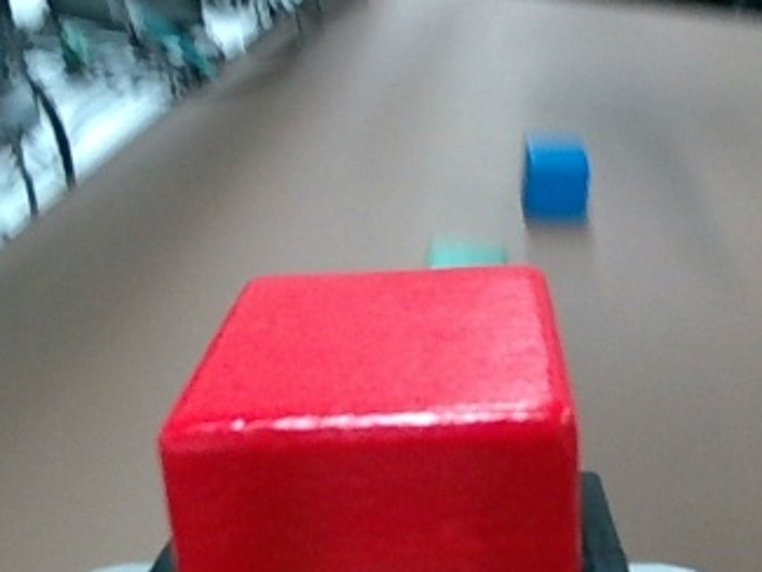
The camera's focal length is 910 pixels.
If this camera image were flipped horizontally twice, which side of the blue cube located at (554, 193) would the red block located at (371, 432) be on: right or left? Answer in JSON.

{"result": "left"}

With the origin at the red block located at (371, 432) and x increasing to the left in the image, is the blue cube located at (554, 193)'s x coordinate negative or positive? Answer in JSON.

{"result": "negative"}

